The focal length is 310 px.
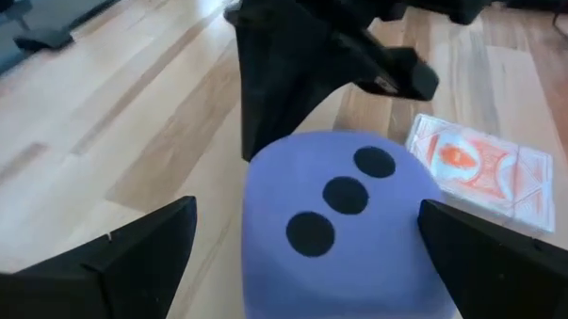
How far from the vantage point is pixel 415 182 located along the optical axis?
4.81 inches

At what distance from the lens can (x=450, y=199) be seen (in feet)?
0.631

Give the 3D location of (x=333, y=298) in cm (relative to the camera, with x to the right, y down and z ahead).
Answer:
(1.5, 4.3, 9.5)

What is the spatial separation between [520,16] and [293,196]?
43.9 cm

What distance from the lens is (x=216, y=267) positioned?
0.179 m

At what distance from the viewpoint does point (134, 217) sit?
19.9 cm

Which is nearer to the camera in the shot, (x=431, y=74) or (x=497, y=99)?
(x=431, y=74)

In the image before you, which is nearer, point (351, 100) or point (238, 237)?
point (238, 237)

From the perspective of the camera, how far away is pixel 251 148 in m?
0.160

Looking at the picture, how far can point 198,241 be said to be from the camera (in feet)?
0.619

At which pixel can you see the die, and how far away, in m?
(342, 233), 0.108 m

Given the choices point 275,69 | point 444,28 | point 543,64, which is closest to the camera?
point 275,69

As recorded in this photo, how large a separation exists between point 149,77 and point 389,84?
0.224 meters

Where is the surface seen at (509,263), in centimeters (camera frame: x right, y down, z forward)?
(5.2, 2.4, 7.1)

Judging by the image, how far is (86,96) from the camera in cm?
27.6

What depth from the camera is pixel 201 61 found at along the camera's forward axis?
0.312 m

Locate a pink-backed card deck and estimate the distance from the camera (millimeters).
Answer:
(483, 167), 204 millimeters

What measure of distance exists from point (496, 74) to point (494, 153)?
138mm

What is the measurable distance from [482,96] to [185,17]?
340 mm
